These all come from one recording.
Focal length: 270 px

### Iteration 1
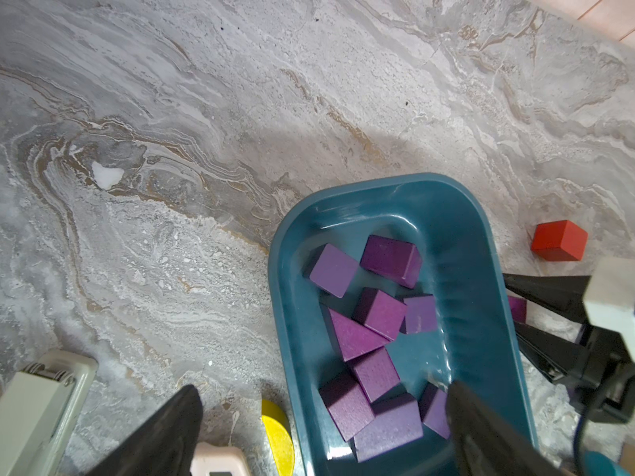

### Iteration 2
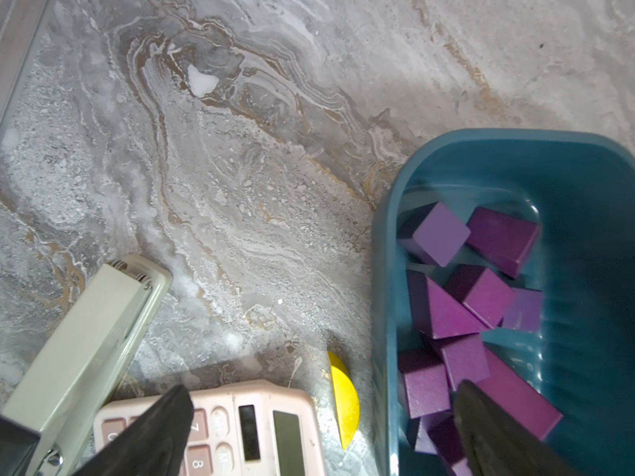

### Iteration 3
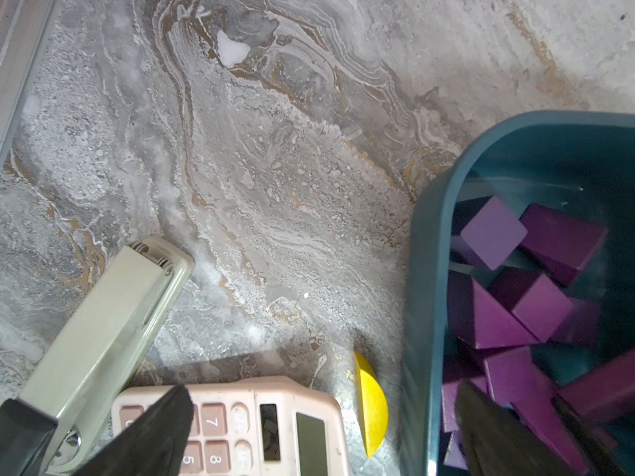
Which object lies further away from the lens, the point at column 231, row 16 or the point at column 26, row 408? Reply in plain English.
That's the point at column 231, row 16.
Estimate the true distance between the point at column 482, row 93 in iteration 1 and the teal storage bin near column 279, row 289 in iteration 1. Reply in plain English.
It comes to 291 millimeters.
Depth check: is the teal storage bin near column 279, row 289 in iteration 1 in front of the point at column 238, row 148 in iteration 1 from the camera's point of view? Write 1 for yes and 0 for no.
1
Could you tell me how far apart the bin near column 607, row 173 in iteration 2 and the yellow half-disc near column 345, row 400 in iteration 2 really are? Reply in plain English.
Roughly 206 millimeters.
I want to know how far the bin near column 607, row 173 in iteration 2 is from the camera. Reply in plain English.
I'd estimate 156 millimeters.
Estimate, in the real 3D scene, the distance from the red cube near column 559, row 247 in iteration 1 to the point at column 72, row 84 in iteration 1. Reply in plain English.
Best guess: 432 millimeters.
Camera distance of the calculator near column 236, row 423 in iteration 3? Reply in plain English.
The calculator near column 236, row 423 in iteration 3 sits about 153 millimeters away.
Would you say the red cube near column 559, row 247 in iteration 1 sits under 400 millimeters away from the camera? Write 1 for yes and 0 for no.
1
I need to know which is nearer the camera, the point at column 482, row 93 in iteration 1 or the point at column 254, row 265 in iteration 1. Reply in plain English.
The point at column 254, row 265 in iteration 1 sits closer.
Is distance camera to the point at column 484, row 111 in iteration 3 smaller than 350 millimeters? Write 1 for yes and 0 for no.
1
